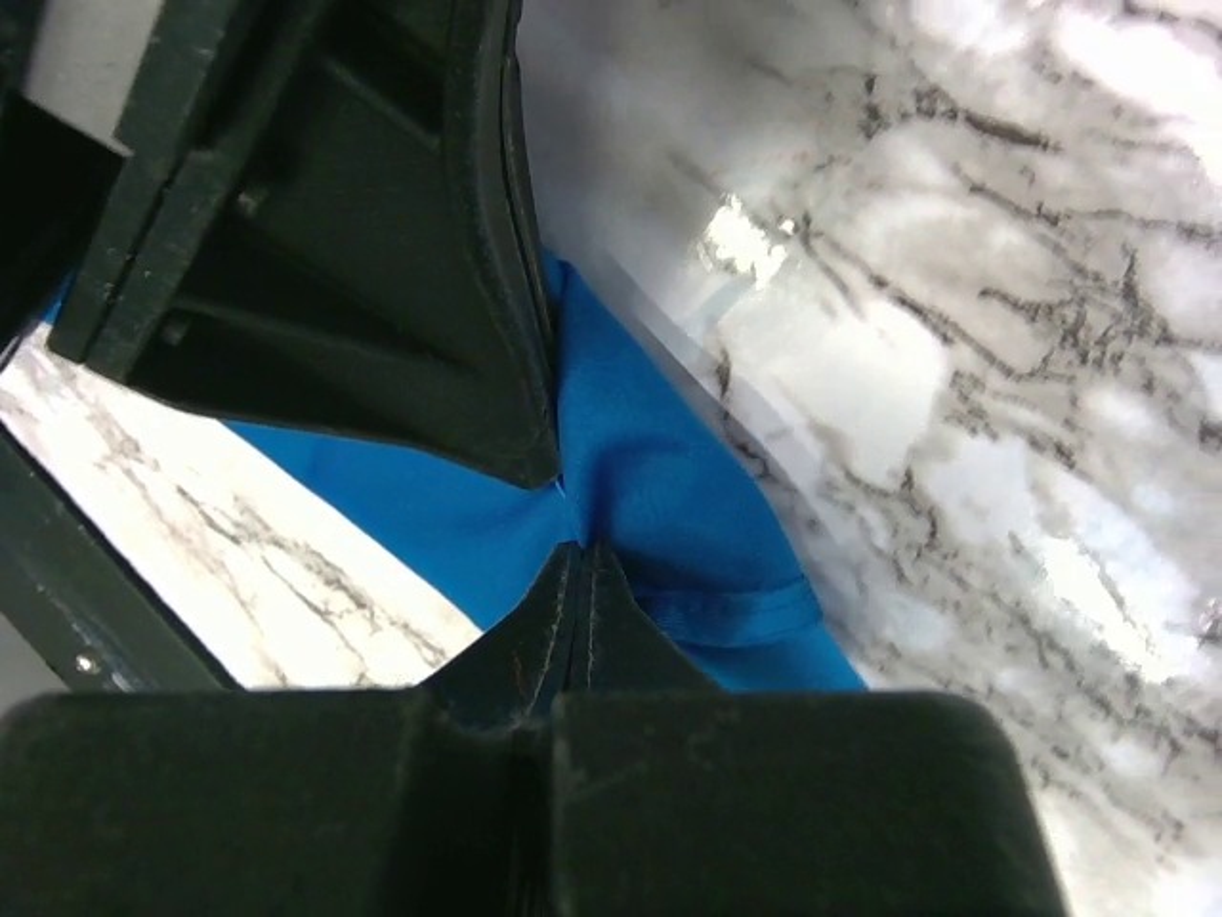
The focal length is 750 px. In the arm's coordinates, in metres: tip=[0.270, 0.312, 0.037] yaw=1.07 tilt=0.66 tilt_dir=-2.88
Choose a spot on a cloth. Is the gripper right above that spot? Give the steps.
Cloth: at (652, 486)
Going straight down, the gripper lands at: (633, 516)
Gap right in the image ≈ 0.012 m
Gap up in the image ≈ 0.017 m
Image right, in the arm's axes = (cos(yaw), sin(yaw)) = (cos(1.07), sin(1.07)) = (0.480, 0.877)
Image up, in the arm's axes = (-sin(yaw), cos(yaw)) = (-0.877, 0.480)
Move = gap right × image right + gap up × image up = 0.012 × (0.480, 0.877) + 0.017 × (-0.877, 0.480) = (-0.009, 0.019) m
Goal = tip + move = (0.270, 0.312) + (-0.009, 0.019) = (0.261, 0.331) m
Distance to move = √((-0.009)² + 0.019²) = 0.021 m
Lined up (within 0.02 m)? 0.021 ≥ 0.02, so no
